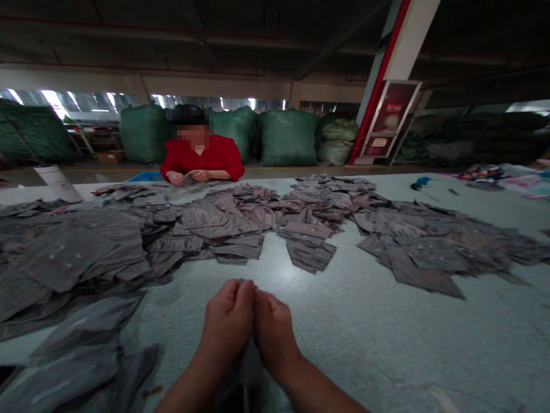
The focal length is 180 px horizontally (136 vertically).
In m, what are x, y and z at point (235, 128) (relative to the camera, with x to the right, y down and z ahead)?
(-0.862, -2.250, 3.678)

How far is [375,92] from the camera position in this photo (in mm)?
3574

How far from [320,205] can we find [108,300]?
63.3cm

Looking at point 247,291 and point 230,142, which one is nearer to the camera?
point 247,291

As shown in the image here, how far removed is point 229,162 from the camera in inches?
41.87

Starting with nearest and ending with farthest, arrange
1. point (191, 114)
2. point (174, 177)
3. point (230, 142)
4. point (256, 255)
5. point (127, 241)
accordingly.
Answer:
point (127, 241), point (256, 255), point (174, 177), point (191, 114), point (230, 142)

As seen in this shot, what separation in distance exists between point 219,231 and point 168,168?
72.0 cm

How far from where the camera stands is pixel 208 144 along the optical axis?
40.40 inches

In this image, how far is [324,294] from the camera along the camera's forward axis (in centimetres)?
40.3

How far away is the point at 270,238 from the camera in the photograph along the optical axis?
575 mm

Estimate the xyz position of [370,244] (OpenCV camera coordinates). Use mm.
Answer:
(301, 158, 566)

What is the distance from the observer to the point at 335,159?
4.83 metres

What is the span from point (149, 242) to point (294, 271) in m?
0.38

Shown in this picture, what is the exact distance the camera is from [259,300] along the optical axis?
0.25 metres

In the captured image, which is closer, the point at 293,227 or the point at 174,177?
the point at 293,227

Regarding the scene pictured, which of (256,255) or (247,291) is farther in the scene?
(256,255)

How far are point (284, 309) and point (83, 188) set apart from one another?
140.2 cm

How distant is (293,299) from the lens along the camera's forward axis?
389mm

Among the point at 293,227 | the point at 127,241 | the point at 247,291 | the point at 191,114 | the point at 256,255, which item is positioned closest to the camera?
the point at 247,291

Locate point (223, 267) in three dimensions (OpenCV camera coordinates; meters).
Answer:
(-0.135, 0.206, 0.460)

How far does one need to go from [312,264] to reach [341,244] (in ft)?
0.50

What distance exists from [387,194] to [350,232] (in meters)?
0.55

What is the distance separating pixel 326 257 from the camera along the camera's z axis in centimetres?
50.2
